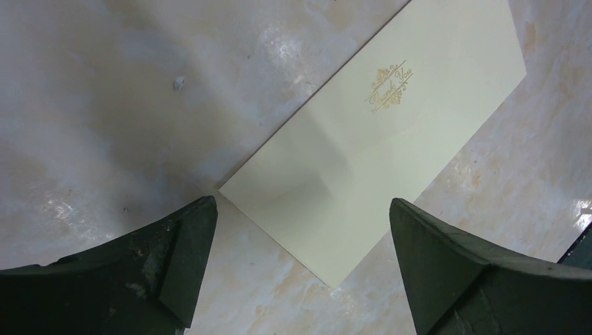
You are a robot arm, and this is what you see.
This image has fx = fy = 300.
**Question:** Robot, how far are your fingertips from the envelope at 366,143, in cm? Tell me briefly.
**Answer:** roughly 6.2cm

